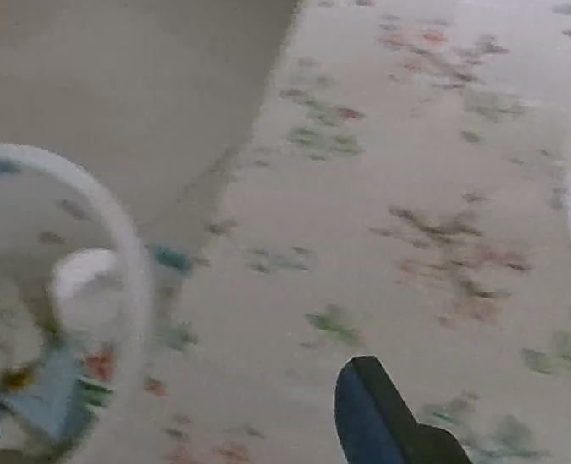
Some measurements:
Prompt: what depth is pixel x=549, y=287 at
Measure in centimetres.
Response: 20 centimetres

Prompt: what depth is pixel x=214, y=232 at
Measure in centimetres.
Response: 22 centimetres

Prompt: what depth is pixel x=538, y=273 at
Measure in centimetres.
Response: 20 centimetres

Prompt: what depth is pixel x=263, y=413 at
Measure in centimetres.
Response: 19 centimetres

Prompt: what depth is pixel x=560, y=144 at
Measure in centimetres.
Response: 22 centimetres

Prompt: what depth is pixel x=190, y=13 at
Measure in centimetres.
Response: 70 centimetres

